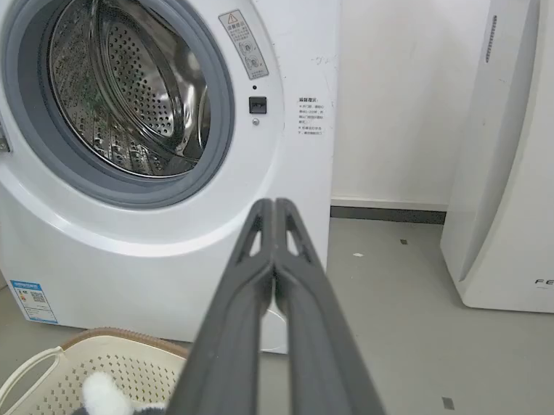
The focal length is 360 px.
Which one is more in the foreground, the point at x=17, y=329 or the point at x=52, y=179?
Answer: The point at x=52, y=179
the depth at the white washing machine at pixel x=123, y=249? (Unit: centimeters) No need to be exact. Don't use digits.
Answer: Fifty-nine centimetres
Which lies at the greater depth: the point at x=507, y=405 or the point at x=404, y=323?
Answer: The point at x=404, y=323
